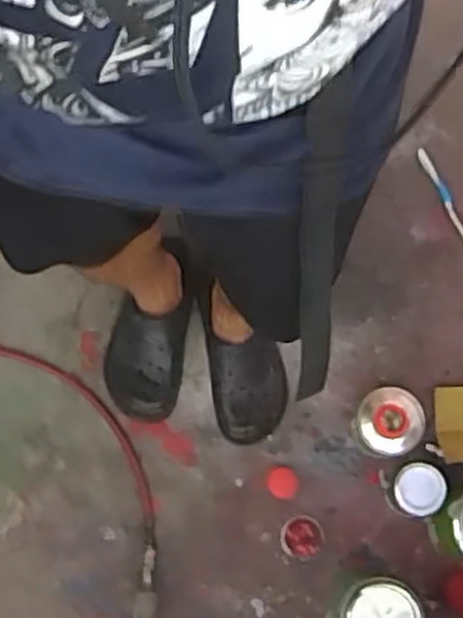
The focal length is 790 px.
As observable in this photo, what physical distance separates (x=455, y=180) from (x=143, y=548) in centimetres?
77.0

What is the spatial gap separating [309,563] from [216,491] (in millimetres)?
180

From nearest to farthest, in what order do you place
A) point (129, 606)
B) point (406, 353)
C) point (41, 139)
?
point (41, 139), point (129, 606), point (406, 353)

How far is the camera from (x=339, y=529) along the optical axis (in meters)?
1.182

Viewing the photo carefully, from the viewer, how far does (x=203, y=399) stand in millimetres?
1232

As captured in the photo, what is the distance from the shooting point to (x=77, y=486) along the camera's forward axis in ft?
3.899

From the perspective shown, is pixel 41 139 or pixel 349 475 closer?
pixel 41 139

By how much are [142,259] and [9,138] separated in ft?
1.470

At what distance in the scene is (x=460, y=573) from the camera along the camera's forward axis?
3.829ft

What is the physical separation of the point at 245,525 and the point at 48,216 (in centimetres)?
65.2

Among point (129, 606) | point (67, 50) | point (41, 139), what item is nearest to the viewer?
point (67, 50)

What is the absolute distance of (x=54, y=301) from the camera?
128.1 centimetres

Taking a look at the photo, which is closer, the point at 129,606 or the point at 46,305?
the point at 129,606

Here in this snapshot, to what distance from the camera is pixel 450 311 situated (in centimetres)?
128.1

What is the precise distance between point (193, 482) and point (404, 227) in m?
0.533

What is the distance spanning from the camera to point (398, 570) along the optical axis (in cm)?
116.6

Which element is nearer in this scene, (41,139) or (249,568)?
(41,139)

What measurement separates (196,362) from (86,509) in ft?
0.917

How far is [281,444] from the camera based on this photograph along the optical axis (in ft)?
4.011

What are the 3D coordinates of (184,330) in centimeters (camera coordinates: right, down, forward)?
(-7.3, 3.4, 122.8)

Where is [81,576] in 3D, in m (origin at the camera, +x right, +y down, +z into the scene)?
(-0.223, 0.399, 1.151)

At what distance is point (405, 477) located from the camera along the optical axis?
114.4 cm

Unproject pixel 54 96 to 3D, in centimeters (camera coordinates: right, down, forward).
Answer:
(-8.2, -9.8, 37.6)
